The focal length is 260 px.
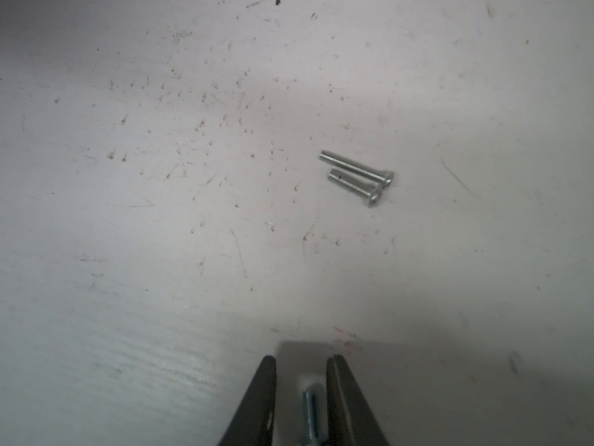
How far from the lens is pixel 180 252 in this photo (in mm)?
109

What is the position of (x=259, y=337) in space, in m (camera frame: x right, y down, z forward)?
(-0.014, 0.042, 0.101)

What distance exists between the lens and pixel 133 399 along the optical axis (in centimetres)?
9.8

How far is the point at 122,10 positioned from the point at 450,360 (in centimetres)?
21.9

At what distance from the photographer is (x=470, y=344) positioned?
3.85 inches

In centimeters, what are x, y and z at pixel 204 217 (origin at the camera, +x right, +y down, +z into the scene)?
(-4.0, -0.2, 11.2)

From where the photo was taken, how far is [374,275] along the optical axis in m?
0.10

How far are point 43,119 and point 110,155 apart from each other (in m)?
0.04

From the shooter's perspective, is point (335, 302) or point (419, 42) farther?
point (419, 42)

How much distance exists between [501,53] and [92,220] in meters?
0.20

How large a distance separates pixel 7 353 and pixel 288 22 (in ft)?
0.60

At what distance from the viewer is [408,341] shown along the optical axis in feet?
0.32

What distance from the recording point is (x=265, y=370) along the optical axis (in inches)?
3.35

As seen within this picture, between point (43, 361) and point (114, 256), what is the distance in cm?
4.4

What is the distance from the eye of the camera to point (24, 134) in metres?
0.12

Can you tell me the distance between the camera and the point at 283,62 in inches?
5.00

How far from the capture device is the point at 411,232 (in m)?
0.11

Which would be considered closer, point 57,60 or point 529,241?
point 529,241

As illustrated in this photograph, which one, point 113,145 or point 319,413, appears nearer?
point 319,413

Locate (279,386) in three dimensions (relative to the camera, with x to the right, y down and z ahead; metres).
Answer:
(-0.006, 0.057, 0.097)

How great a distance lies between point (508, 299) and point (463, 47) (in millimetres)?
112
